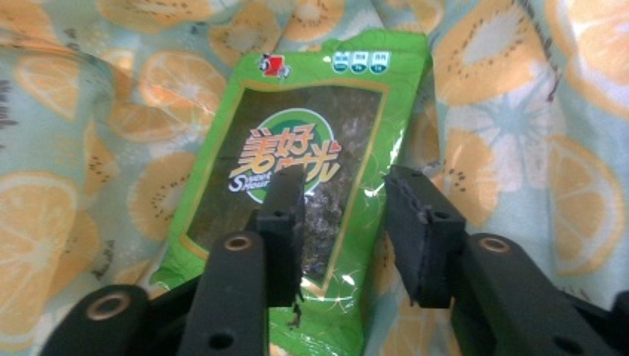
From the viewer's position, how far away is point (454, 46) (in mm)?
117

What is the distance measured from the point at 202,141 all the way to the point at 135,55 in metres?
0.052

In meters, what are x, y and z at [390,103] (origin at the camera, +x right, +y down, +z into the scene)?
(0.034, -0.032, 0.140)

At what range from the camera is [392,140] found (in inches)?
5.28

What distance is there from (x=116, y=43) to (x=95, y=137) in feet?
0.150

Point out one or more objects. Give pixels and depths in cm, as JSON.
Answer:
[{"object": "packet", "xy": [312, 111], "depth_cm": 15.7}]

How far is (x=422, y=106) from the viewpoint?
0.153 m

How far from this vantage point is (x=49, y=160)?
10.8cm

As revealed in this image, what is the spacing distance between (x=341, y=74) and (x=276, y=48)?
2.82 inches

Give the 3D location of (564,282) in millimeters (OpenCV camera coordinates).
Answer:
(60, 25, 76)

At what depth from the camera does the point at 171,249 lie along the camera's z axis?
0.542ft

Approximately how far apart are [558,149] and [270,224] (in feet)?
0.241

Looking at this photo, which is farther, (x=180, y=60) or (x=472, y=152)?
(x=180, y=60)

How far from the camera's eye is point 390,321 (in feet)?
0.358

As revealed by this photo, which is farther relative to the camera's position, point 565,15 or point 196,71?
point 196,71

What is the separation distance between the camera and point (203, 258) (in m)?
0.150

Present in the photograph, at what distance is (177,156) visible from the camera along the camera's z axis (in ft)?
0.556
